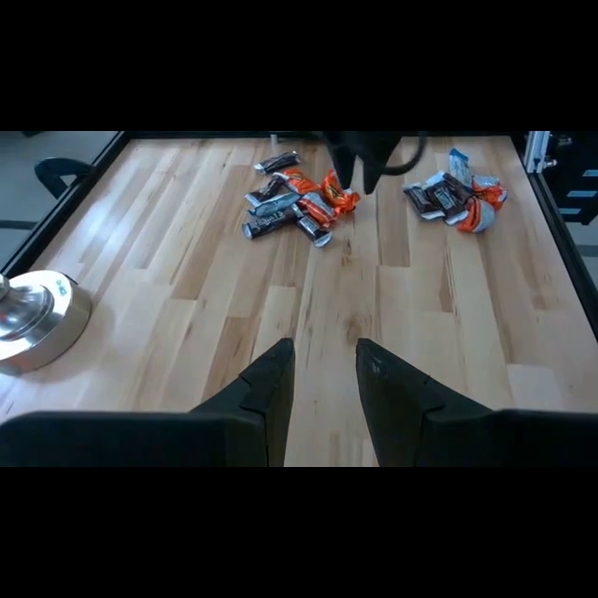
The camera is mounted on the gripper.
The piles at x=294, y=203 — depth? 451mm
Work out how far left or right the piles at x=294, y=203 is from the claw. left by 21mm
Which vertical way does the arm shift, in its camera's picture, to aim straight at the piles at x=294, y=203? up
